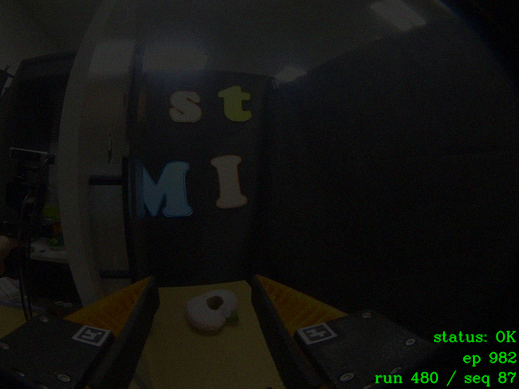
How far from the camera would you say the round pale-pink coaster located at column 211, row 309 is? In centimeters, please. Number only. 57.1
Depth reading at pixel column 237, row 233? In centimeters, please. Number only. 109.3
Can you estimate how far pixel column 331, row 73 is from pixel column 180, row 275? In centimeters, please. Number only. 141.0
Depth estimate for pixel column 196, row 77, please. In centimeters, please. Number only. 116.2
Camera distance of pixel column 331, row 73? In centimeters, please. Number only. 92.9
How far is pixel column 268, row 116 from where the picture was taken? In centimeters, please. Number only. 124.9
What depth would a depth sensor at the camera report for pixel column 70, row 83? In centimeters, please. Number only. 11.0
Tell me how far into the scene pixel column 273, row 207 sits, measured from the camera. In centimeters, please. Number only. 112.8
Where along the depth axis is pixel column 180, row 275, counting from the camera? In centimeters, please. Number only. 96.1
